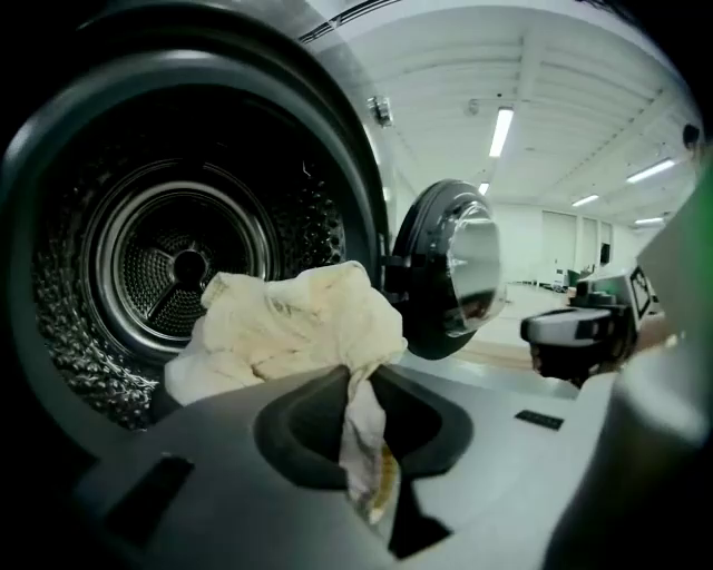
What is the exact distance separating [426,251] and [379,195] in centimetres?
12.5

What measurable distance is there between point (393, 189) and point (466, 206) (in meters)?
0.163

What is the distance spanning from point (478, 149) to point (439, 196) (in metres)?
3.639

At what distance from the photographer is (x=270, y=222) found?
50.9 centimetres

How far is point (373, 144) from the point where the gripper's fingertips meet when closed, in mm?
266

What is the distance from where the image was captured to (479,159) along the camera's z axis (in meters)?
2.461

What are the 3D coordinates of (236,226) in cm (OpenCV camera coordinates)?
(-38.1, -18.8, 46.2)

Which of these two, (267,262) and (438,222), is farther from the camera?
(267,262)

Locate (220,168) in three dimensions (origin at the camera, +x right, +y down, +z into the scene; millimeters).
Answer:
(-392, -338, 351)

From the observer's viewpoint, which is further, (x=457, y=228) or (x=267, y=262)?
(x=267, y=262)

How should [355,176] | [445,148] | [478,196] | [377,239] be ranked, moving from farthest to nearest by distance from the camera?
[445,148]
[478,196]
[377,239]
[355,176]

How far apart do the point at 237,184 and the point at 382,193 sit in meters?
0.459

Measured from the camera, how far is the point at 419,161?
10.108ft

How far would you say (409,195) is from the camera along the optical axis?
3.856 m

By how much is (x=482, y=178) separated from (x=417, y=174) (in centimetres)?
168.4

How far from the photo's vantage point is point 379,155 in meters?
0.215

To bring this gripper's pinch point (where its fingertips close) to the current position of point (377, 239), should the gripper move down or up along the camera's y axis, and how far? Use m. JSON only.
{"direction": "up", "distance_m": 0.129}

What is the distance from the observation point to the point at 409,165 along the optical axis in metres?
3.103

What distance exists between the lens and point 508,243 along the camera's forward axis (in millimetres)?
4013

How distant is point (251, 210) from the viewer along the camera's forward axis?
1.527 ft

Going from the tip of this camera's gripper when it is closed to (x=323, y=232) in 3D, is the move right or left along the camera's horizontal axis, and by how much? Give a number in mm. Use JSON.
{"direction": "left", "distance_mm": 95}

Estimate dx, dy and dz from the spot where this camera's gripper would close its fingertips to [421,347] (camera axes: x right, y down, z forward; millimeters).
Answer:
(139, 87, 238)

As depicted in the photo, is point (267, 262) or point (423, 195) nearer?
point (423, 195)

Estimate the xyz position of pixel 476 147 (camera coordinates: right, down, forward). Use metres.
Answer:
(2.171, -2.474, 2.126)

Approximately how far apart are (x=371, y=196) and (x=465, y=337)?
1.463 feet

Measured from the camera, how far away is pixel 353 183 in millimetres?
203

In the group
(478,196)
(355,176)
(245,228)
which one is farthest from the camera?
(245,228)
